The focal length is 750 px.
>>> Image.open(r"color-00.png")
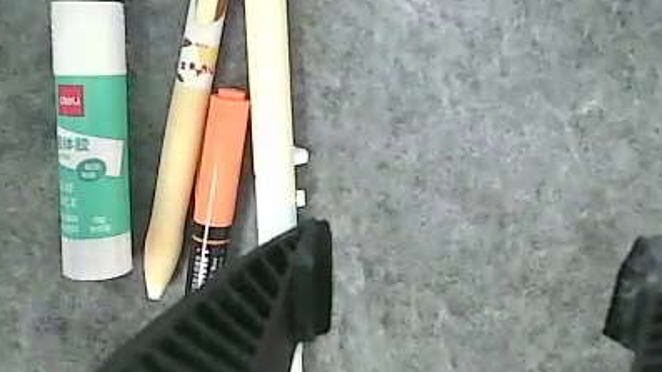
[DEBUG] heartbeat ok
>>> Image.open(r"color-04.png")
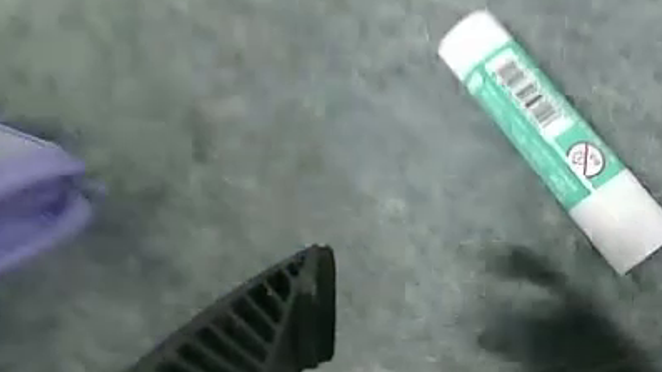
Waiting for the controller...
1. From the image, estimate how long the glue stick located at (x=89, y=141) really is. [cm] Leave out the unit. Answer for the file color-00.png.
8.2
